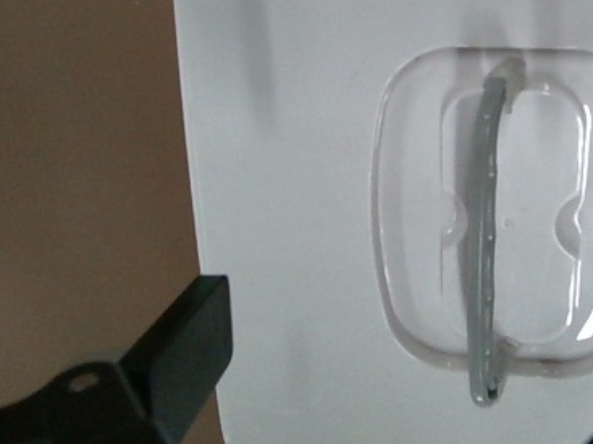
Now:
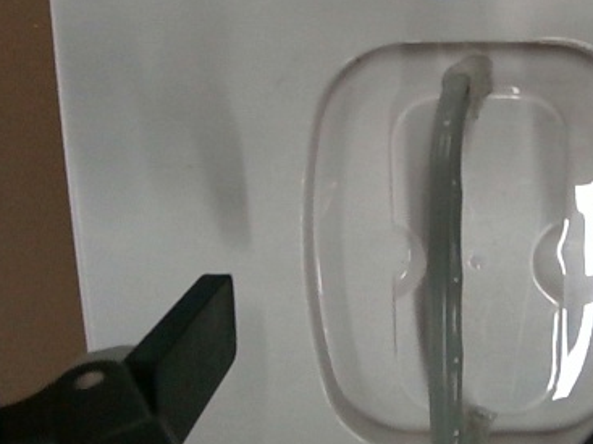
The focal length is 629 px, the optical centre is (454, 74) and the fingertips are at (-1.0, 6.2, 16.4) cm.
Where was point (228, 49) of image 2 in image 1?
[313, 49]
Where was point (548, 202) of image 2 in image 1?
[569, 177]
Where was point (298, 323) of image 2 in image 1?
[364, 264]
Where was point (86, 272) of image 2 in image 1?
[201, 213]
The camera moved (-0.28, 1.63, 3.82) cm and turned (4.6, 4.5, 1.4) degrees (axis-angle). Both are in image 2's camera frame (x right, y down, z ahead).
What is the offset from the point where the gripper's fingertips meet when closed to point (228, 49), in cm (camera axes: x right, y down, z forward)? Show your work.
In image 1: (313, 49)
Lens distortion: small
Without the rotation = (313, 49) rotated by (-4.6, -4.5, -1.4) degrees = (260, 104)
Disparity in y = 104 - 49 = 55 px
Pixels from centre = 104 - 74 = 30 px
Depth = (focal length · move down - pixels from centre · move ahead) / disparity = (629 · 1.63 - 30 · 3.82) / 55 = (1025.27 - 114.6) / 55 = 910.67 / 55 = 16.6 cm
Right of the camera = (x - centre x) · depth / focal length = (228 - 454) · 16.6 / 629 = -6.0 cm
Down from the camera = (y - centre y) · depth / focal length = (49 - 74) · 16.6 / 629 = -0.7 cm
Offset = (right, down, depth) - fingertips = (-6.0, -0.7, 16.6) - (-1.0, 6.2, 16.4) = (-5.0, -6.9, 0.2) cm
Between the fingers? no
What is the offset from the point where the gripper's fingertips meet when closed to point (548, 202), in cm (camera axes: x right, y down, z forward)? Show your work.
In image 1: (569, 177)
Lens distortion: small
Without the rotation = (569, 177) rotated by (-4.6, -4.5, -1.4) degrees = (523, 226)
Disparity in x = 523 - 548 = -25 px
Pixels from centre = 523 - 454 = 69 px
Depth = (focal length · move right - pixels from centre · move ahead) / disparity = (629 · (-0.28) - 69 · 3.82) / (-25) = (-176.12 - 263.58) / (-25) = -439.7 / (-25) = 17.6 cm
Right of the camera = (x - centre x) · depth / focal length = (548 - 454) · 17.6 / 629 = 2.6 cm
Down from the camera = (y - centre y) · depth / focal length = (202 - 74) · 17.6 / 629 = 3.6 cm
Offset = (right, down, depth) - fingertips = (2.6, 3.6, 17.6) - (-1.0, 6.2, 16.4) = (3.6, -2.6, 1.2) cm
Between the fingers? no
